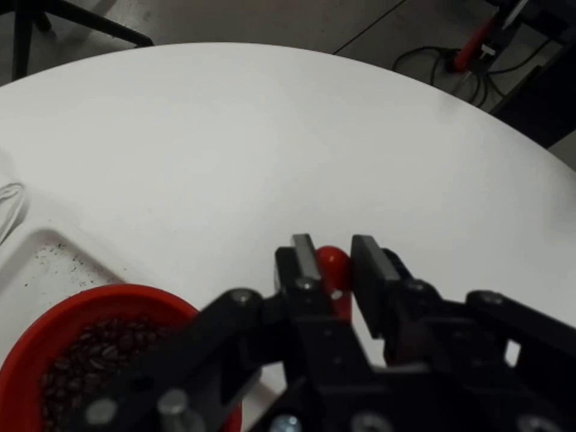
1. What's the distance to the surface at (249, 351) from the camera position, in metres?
0.119 metres
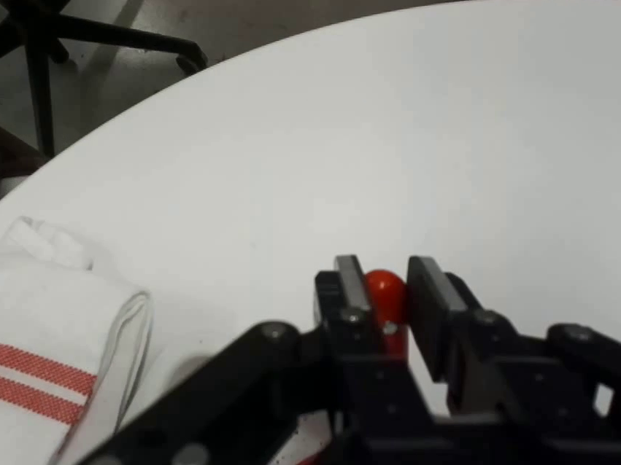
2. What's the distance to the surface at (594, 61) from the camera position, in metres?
0.343 metres
